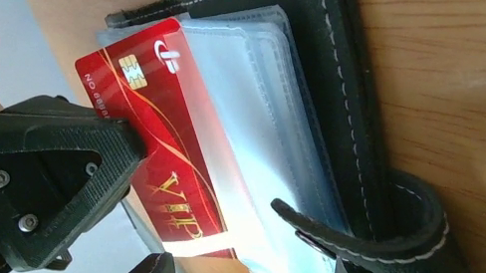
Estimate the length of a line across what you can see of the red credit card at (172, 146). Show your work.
Real span ≈ 7.5 cm
Opposite edges: (124, 38), (211, 234)
Apparent span = √((211 - 124)² + (234 - 38)²) = 214 px
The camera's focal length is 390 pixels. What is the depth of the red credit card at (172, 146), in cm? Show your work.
Depth = focal length × real span / apparent span = 390 × 7.5 / 214 = 13.7 cm
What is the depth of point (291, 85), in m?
0.07
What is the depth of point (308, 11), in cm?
6.6
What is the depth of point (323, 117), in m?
0.07
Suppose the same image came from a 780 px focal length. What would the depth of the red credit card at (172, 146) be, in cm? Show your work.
Depth = focal length × real span / apparent span = 780 × 7.5 / 214 = 27.3 cm
